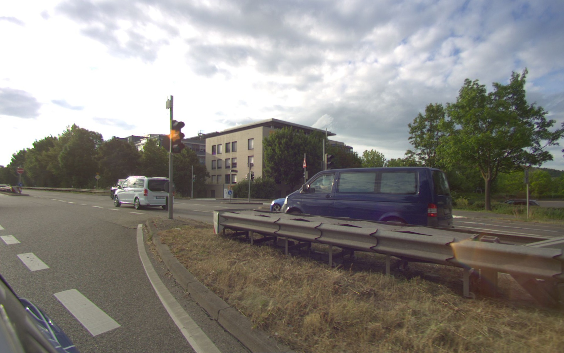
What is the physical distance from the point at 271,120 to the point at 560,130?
153 ft

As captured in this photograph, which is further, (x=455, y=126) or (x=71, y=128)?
(x=71, y=128)

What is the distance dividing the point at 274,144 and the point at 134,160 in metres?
23.0

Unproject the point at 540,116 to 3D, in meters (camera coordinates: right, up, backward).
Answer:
(20.83, 4.55, -23.24)

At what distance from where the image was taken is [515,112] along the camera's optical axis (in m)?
20.7

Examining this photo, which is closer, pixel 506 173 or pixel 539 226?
pixel 539 226

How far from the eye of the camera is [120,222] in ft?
35.8

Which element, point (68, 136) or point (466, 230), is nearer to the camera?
point (466, 230)

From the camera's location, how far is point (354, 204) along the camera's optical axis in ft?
24.5

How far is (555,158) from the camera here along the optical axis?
71.4ft

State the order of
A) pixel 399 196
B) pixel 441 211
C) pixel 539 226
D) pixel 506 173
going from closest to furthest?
1. pixel 441 211
2. pixel 399 196
3. pixel 539 226
4. pixel 506 173

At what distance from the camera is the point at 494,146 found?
2086 cm

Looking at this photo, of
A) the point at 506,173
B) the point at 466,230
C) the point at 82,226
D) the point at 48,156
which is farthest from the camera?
the point at 48,156

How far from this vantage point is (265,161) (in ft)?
164

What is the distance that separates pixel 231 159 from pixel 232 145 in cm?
315

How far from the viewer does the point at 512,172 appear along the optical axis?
24108 millimetres

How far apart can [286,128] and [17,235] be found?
59493 millimetres

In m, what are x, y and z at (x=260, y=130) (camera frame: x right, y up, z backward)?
(-3.42, 8.63, -57.44)

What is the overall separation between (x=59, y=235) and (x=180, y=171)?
5143 centimetres

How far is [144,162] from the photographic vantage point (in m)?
57.1

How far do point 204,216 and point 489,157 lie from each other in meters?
22.6

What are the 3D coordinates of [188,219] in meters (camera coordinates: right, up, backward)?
(-3.74, -1.80, -12.28)

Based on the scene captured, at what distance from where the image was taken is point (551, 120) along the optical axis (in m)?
23.6
